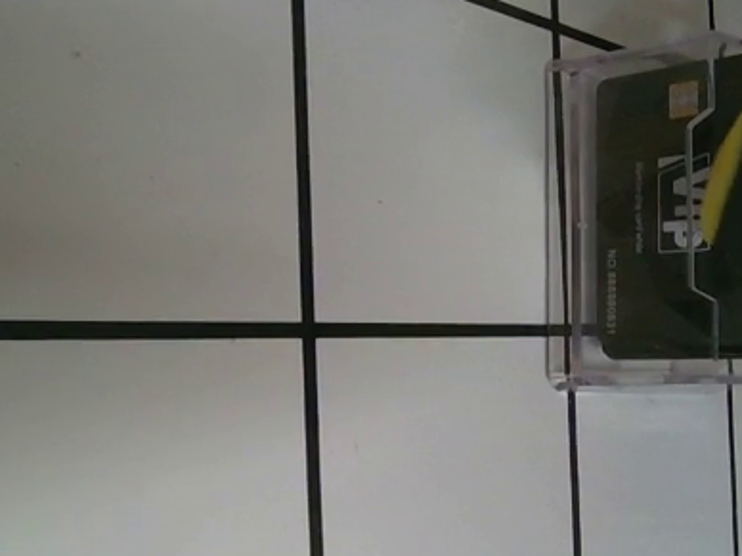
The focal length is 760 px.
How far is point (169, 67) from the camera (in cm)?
16.8
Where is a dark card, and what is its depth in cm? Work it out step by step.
Position in the image: (653, 320)
Edge pixels: (695, 62), (697, 356)
Apparent span = sqrt((697 - 695)**2 + (356 - 62)**2) = 294 px
Real span ~ 8.9 cm
Distance from the camera = focal length * real span / apparent span = 760 * 8.9 / 294 = 23.0 cm
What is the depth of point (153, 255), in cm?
16.4
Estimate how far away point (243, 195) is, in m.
0.178
